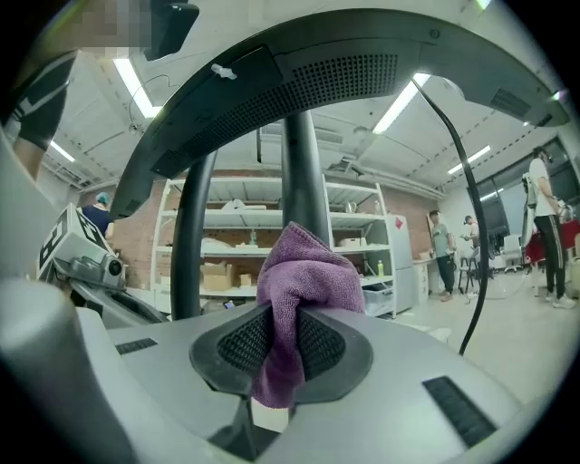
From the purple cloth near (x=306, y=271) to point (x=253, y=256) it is 2013 millimeters.
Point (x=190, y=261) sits 197 millimeters from the camera.
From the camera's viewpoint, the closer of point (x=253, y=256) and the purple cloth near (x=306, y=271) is the purple cloth near (x=306, y=271).
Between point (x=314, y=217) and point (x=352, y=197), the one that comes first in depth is point (x=314, y=217).
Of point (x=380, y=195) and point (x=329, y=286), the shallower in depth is point (x=329, y=286).
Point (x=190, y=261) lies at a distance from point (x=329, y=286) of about 216 millimeters.
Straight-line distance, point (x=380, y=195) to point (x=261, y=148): 2013 millimeters.
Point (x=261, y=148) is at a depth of 1980 millimeters.
